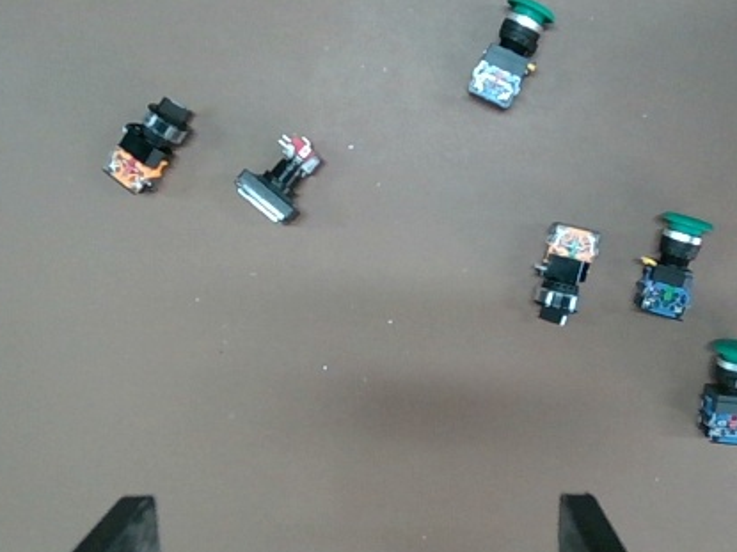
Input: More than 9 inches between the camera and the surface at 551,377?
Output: Yes
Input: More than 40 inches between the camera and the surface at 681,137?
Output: No
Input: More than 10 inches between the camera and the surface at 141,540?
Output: No
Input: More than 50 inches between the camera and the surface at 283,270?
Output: No
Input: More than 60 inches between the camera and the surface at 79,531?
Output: No
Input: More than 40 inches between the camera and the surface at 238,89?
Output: No
